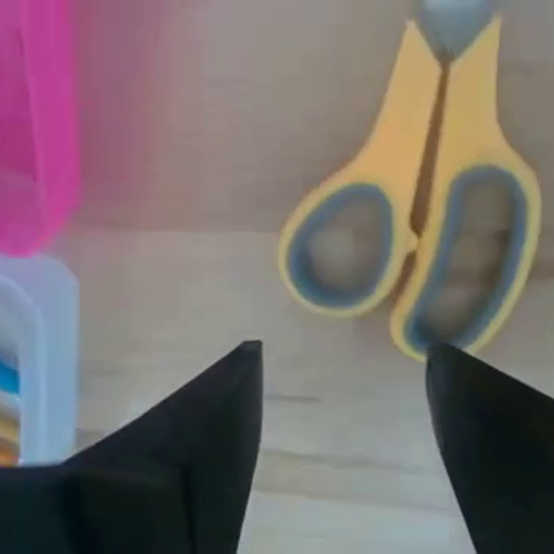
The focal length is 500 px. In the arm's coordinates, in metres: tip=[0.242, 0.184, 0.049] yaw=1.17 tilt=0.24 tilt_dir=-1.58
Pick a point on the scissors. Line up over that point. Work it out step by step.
Scissors: at (427, 231)
Going straight down, the gripper lands at: (372, 259)
Gap right in the image ≈ 0.016 m
Gap up in the image ≈ 0.011 m
Image right, in the arm's axes = (cos(yaw), sin(yaw)) = (cos(1.17), sin(1.17)) = (0.390, 0.921)
Image up, in the arm's axes = (-sin(yaw), cos(yaw)) = (-0.921, 0.390)
Move = gap right × image right + gap up × image up = 0.016 × (0.390, 0.921) + 0.011 × (-0.921, 0.390) = (-0.004, 0.019) m
Goal = tip + move = (0.242, 0.184) + (-0.004, 0.019) = (0.238, 0.203) m
Length of the move = √((-0.004)² + 0.019²) = 0.019 m
Already lined up (within 0.02 m)? 0.019 < 0.02, so yes
